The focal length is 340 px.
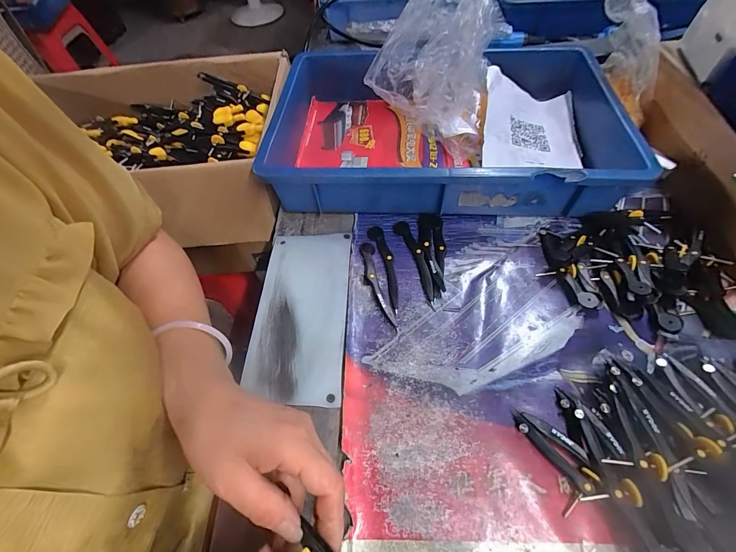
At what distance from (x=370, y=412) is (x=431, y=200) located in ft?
0.786

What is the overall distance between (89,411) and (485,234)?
1.283 ft

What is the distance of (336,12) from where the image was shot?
638 mm

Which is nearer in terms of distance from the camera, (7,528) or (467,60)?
(7,528)

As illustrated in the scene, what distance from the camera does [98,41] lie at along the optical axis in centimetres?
141.2

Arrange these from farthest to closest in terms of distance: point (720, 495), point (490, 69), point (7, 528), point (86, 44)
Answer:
point (86, 44), point (490, 69), point (720, 495), point (7, 528)

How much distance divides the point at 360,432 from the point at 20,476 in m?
0.213

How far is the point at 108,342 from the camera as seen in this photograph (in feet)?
0.687

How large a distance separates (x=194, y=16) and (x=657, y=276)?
2.862 m

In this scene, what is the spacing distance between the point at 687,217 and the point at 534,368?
0.258 m

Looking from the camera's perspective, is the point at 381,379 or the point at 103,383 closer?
the point at 103,383

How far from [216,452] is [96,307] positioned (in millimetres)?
114

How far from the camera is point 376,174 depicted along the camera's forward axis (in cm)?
36.6

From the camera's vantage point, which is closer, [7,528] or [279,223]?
[7,528]

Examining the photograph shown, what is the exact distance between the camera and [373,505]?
0.887 feet

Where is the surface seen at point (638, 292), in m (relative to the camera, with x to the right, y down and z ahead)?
(0.253, 0.015, 0.321)

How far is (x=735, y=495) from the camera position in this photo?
0.802 ft

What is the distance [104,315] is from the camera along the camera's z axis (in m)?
0.211

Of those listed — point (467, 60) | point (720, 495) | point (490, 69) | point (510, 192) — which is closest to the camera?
point (720, 495)

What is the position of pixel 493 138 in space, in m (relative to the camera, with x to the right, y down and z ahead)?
(0.167, -0.183, 0.454)

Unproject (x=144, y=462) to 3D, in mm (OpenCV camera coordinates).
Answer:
(-141, 118, 216)

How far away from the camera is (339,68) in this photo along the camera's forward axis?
489 millimetres

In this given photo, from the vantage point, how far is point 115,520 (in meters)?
0.202
